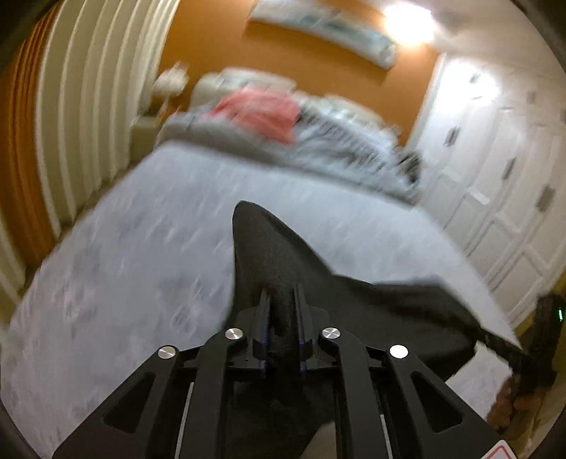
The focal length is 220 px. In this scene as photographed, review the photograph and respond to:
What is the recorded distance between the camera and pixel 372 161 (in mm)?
1394

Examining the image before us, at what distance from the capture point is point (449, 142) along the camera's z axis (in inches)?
62.38

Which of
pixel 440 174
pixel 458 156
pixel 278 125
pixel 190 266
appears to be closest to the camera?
pixel 190 266

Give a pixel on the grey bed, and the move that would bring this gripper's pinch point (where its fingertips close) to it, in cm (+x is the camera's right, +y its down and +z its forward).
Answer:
(141,247), offset (-31.1, -1.2, 27.9)

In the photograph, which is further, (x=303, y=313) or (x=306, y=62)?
(x=306, y=62)

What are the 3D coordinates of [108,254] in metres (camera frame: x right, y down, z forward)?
(-0.376, 0.036, 0.358)

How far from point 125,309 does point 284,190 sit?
0.702m

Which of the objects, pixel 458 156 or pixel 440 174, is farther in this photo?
pixel 440 174

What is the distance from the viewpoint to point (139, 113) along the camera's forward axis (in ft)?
4.586

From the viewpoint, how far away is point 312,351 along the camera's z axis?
0.243ft

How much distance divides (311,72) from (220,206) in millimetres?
1675

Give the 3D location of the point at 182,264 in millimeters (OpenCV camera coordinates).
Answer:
(-209, 57, 419)

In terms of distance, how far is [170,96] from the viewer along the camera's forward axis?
143.7 centimetres

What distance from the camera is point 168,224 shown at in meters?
0.497

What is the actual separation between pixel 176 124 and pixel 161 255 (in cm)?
88.3

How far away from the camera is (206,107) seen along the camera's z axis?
126.1 centimetres

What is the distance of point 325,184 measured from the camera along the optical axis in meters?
1.071

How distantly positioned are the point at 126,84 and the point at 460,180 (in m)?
2.828
